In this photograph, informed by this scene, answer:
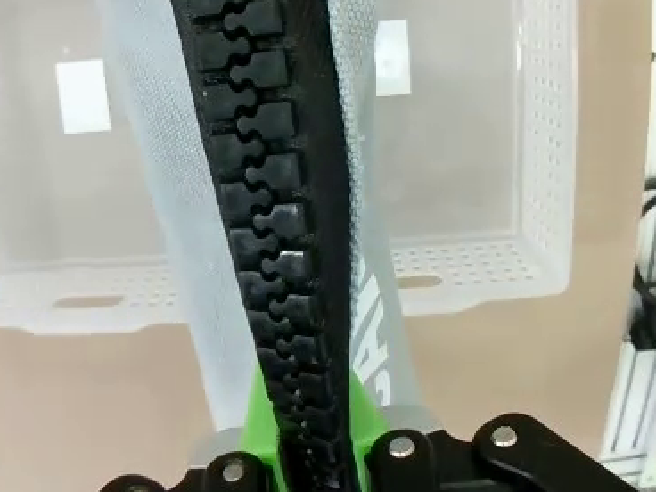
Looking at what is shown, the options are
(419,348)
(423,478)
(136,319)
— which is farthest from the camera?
(419,348)

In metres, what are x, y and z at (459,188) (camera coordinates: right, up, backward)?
(0.095, 0.041, -0.462)

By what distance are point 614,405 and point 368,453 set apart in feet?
2.220

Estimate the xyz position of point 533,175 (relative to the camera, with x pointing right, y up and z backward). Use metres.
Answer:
(0.140, 0.046, -0.421)

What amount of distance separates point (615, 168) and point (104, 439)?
47.5 cm

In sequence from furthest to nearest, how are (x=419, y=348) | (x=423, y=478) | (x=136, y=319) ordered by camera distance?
(x=419, y=348), (x=136, y=319), (x=423, y=478)

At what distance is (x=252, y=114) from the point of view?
97 millimetres

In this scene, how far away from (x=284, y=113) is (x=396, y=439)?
6.5cm

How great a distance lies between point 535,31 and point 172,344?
13.79 inches

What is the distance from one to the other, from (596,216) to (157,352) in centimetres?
35.9

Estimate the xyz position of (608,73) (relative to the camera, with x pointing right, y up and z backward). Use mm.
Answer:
(213, 126, -444)

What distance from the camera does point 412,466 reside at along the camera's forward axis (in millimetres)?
112

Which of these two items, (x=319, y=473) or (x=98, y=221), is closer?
(x=319, y=473)

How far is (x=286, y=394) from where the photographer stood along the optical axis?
0.120 meters

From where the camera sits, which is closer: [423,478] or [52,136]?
[423,478]

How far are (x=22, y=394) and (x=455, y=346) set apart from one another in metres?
0.365

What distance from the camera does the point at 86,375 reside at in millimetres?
498

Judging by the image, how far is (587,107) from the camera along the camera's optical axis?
45.2 centimetres

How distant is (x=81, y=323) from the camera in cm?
40.5

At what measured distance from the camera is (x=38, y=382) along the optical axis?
498 mm

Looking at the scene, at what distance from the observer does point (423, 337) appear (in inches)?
19.90

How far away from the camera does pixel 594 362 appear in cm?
52.8

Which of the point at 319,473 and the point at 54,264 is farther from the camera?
the point at 54,264
